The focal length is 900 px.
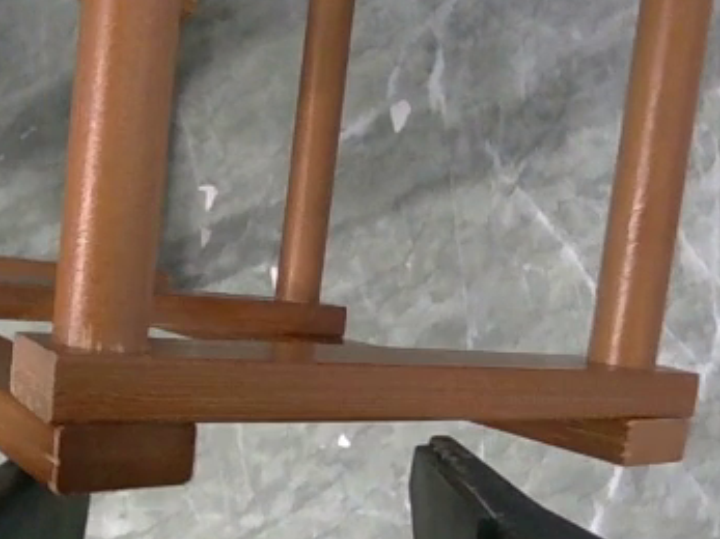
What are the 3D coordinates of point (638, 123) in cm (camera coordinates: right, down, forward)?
(5.0, -2.6, 17.0)

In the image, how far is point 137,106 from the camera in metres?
0.115

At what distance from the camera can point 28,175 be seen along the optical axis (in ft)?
1.162

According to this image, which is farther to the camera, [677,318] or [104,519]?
[104,519]

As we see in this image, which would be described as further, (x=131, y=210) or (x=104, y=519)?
(x=104, y=519)

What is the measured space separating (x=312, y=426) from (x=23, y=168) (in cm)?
15.4

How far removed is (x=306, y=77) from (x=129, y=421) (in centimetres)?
15.5

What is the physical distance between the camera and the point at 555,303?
13.04 inches

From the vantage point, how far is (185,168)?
347mm

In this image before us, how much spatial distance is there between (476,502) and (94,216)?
0.194 feet

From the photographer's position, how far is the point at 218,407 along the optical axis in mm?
118

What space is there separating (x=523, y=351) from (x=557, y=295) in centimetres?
2.3

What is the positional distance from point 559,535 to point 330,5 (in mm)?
184

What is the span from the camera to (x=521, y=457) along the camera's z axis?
333 mm

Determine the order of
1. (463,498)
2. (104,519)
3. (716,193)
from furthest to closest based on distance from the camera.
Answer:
(104,519)
(716,193)
(463,498)

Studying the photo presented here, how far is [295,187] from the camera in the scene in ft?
0.816

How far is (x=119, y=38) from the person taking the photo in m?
0.114

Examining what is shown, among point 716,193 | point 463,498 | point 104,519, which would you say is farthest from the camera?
point 104,519

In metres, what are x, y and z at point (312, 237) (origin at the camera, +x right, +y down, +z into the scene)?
(-0.014, -0.008, 0.248)

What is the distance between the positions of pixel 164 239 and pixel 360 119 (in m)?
0.088

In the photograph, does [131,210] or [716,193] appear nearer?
[131,210]

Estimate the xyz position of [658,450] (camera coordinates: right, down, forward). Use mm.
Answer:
(54, 33, 166)

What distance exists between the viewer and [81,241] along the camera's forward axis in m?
0.113
